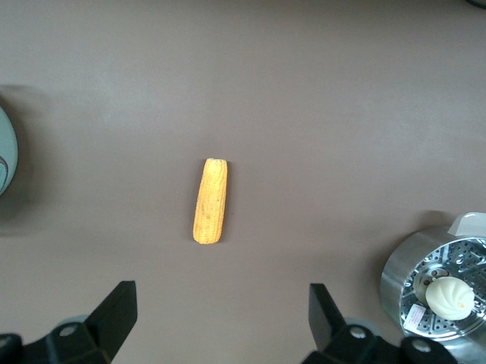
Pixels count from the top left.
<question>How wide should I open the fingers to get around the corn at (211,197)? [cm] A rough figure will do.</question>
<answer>About 5 cm</answer>
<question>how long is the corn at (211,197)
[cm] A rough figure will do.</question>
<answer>About 15 cm</answer>
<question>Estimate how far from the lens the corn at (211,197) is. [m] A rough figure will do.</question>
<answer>About 0.51 m</answer>
